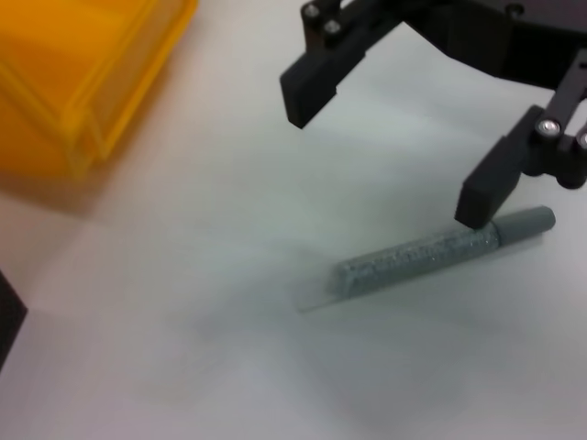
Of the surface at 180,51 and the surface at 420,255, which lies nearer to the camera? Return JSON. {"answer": "surface at 420,255"}
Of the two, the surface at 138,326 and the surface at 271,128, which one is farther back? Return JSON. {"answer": "surface at 271,128"}
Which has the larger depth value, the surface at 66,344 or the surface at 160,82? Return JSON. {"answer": "surface at 160,82"}
